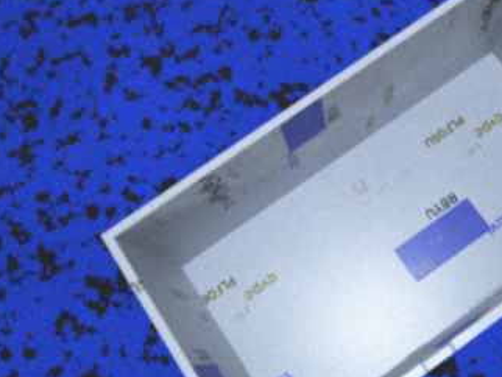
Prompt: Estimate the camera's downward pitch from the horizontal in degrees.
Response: 74

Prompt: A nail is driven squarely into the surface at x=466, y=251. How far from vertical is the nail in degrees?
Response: 0

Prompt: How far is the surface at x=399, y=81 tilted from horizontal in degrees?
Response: 90

